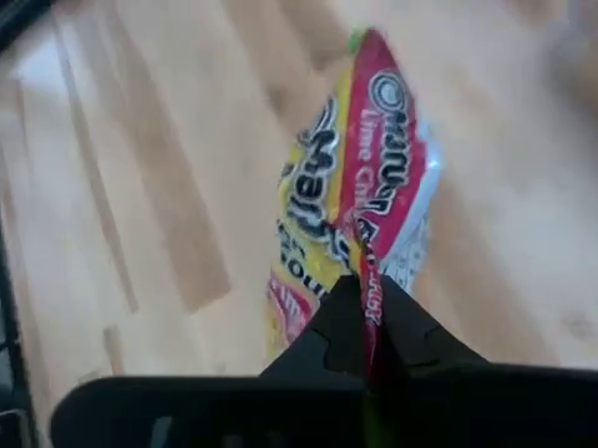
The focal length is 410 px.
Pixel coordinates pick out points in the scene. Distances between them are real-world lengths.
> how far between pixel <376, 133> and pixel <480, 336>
About 165mm.
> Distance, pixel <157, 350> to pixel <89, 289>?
About 95mm.
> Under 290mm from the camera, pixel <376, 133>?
Yes.
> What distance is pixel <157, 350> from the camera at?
About 320mm.
